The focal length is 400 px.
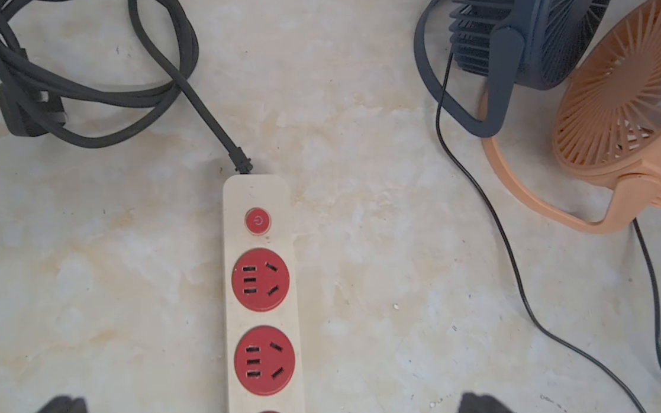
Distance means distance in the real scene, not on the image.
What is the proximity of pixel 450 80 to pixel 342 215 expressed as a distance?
0.151m

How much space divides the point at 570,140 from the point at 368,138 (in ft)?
0.499

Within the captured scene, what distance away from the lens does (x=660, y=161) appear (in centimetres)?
28.4

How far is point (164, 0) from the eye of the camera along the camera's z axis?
0.279 m

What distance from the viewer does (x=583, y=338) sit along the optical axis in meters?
0.341

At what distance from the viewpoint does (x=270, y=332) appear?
0.795ft

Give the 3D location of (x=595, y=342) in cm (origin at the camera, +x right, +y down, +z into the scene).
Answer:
(19.1, 9.2, 34.4)

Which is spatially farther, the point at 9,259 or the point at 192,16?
the point at 192,16

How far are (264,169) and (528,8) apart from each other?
0.190 meters

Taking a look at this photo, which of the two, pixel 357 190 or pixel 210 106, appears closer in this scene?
pixel 210 106

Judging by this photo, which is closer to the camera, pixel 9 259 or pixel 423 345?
pixel 9 259

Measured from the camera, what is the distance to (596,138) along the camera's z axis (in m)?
0.330

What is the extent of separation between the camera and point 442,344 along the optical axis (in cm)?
30.6

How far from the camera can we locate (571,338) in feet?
1.109

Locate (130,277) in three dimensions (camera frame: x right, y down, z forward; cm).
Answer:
(-13.4, 4.5, 24.8)

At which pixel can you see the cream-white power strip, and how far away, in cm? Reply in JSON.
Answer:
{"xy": [263, 340], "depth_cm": 24.0}

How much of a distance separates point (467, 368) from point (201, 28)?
1.015ft

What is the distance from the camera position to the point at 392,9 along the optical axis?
35.8 cm
